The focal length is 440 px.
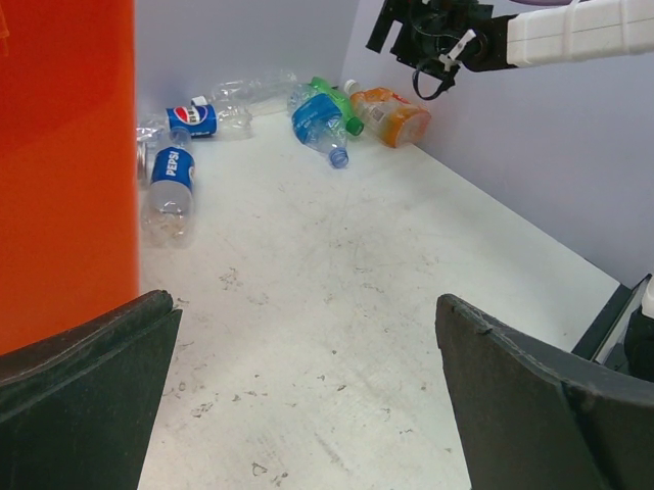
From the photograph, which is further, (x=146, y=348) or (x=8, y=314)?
(x=8, y=314)

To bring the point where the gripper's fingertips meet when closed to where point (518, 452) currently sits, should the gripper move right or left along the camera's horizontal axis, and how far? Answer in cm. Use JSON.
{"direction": "right", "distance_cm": 4.5}

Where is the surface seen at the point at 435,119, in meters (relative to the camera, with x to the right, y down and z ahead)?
(0.223, -0.256, 0.913)

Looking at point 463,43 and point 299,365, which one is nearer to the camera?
point 299,365

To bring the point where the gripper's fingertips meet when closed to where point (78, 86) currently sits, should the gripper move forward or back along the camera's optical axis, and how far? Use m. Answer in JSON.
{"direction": "forward", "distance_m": 0.092}

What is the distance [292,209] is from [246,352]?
0.259 m

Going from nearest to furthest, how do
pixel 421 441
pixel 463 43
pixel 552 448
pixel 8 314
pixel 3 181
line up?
pixel 552 448 < pixel 3 181 < pixel 8 314 < pixel 421 441 < pixel 463 43

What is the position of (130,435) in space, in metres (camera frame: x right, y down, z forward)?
(-0.051, 0.049, 0.112)

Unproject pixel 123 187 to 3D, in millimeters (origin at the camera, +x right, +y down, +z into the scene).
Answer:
(-148, -42, 316)

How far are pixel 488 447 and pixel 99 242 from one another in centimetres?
31.4

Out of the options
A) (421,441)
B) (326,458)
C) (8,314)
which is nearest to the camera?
(8,314)

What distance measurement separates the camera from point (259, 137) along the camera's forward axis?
80.2 centimetres

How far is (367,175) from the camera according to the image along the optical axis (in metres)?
0.791

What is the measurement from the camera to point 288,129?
0.844m

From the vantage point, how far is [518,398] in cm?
8.5

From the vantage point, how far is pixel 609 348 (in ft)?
1.943

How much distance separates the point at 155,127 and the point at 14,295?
0.480m

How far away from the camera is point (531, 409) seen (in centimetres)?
8.0

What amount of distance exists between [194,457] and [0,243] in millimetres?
250

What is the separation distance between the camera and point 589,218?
2.548ft

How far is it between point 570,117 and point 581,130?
0.027 m

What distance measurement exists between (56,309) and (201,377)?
0.168 meters

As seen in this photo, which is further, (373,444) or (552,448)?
(373,444)

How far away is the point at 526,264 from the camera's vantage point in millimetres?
708

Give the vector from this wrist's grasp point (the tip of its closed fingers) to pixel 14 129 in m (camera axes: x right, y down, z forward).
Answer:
(-0.155, -0.079, 0.077)

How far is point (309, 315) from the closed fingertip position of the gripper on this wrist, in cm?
39.7

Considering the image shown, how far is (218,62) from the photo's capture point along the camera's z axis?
779 millimetres
